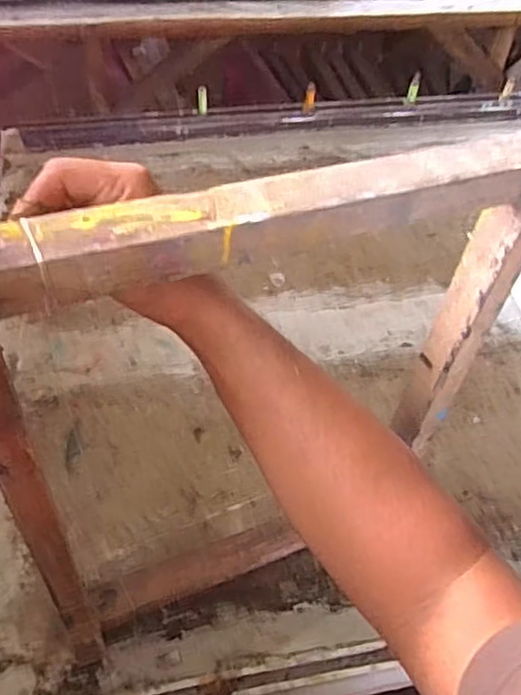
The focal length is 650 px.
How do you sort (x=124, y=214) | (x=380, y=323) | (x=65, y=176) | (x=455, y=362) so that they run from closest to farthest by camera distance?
(x=124, y=214) → (x=65, y=176) → (x=455, y=362) → (x=380, y=323)

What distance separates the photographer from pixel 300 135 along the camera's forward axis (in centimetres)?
114.5

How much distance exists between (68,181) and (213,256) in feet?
0.325

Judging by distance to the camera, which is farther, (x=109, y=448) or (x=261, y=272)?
(x=261, y=272)

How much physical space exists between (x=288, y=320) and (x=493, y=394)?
0.303m

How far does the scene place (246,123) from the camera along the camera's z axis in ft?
3.682

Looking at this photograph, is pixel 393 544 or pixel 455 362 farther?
pixel 455 362

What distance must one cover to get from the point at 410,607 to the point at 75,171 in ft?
1.051

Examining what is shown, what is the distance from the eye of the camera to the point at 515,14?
135.8 centimetres

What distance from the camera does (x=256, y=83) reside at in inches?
71.45

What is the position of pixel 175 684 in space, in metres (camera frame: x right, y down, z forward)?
(-0.086, 0.343, 0.653)

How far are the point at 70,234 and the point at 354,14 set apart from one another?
1.164m

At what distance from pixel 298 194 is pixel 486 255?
0.640ft

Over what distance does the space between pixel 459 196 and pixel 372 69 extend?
152.2 cm

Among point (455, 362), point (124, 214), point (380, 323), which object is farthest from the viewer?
point (380, 323)

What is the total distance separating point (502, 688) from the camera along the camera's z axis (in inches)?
12.32

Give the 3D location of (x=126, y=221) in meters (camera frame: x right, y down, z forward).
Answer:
(-0.068, -0.064, 0.338)

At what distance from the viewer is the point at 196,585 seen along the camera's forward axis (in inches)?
27.11

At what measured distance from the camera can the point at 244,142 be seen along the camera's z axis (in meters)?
1.120

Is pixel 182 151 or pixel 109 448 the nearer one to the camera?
pixel 109 448

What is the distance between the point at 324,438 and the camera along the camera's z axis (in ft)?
1.308

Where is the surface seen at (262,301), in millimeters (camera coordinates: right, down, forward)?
(4, -67, 946)

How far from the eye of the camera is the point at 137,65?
1.805 meters
